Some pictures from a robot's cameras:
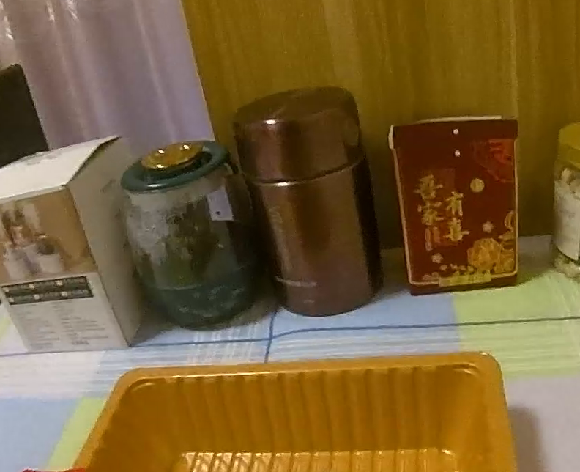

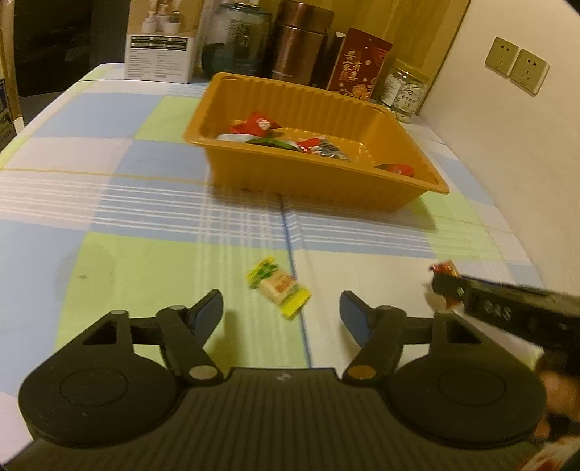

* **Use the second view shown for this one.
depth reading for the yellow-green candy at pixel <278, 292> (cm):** 19
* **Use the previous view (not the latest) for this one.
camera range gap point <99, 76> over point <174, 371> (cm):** 99
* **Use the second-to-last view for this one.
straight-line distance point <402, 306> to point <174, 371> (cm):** 22
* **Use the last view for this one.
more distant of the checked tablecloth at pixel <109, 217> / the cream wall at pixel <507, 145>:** cream wall
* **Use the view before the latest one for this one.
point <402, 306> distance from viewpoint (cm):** 50
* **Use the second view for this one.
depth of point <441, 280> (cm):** 20
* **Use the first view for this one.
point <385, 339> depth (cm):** 46
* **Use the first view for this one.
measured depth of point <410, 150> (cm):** 44
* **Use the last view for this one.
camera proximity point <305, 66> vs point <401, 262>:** point <401, 262>
